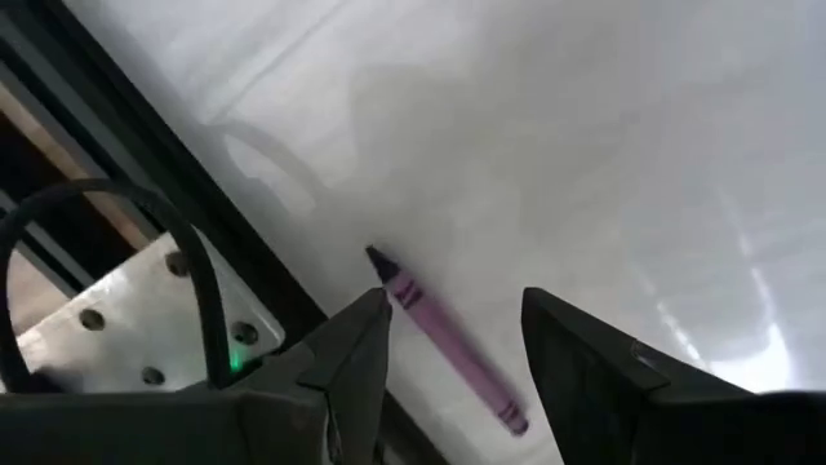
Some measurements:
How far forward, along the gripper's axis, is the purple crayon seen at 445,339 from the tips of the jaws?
27 millimeters.
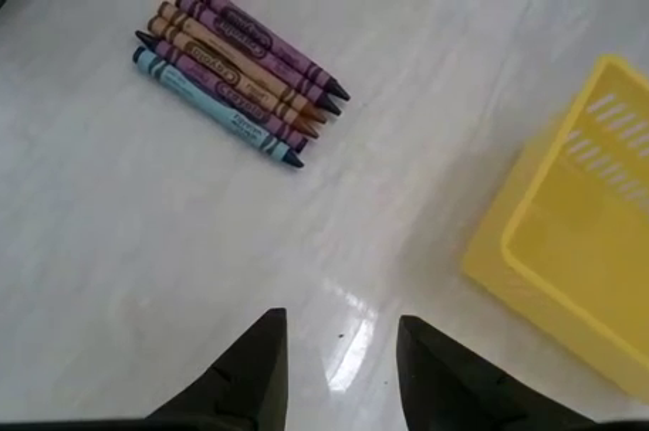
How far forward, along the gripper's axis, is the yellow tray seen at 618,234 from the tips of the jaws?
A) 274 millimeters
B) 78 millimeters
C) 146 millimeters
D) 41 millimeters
C
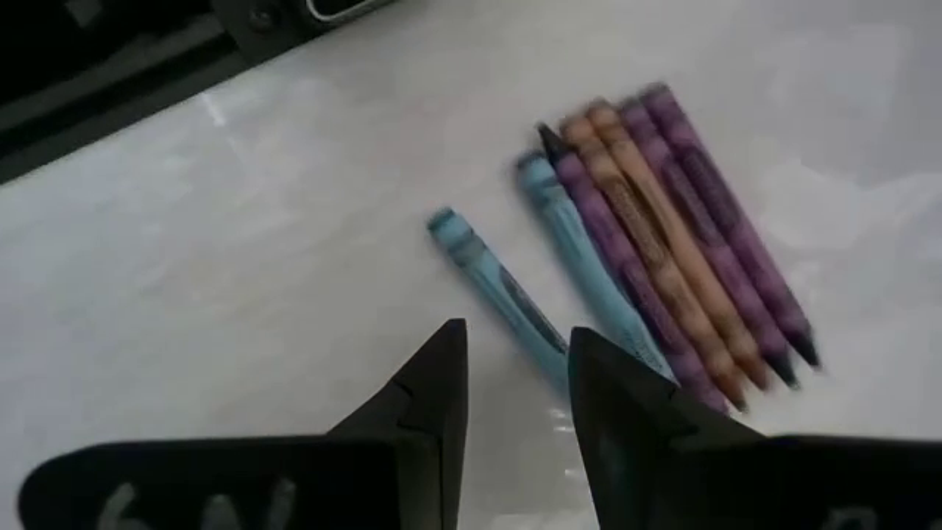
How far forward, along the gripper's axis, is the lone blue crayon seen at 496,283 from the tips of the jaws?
20 millimeters.
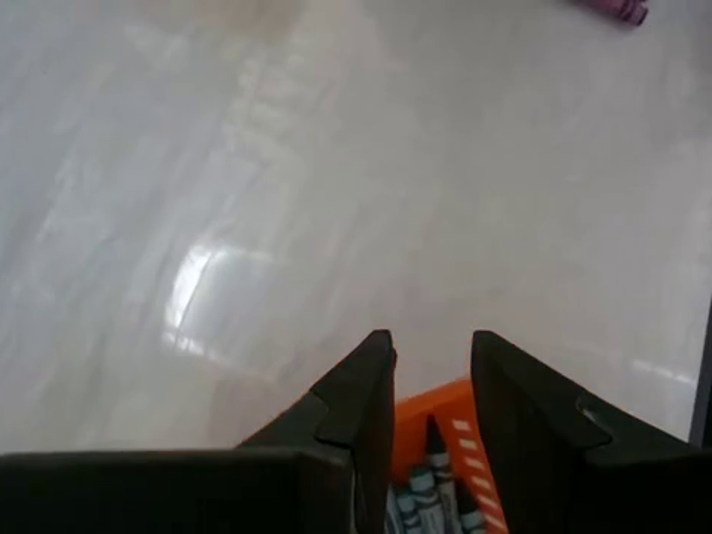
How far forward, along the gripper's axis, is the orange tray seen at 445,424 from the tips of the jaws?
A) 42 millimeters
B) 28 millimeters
A
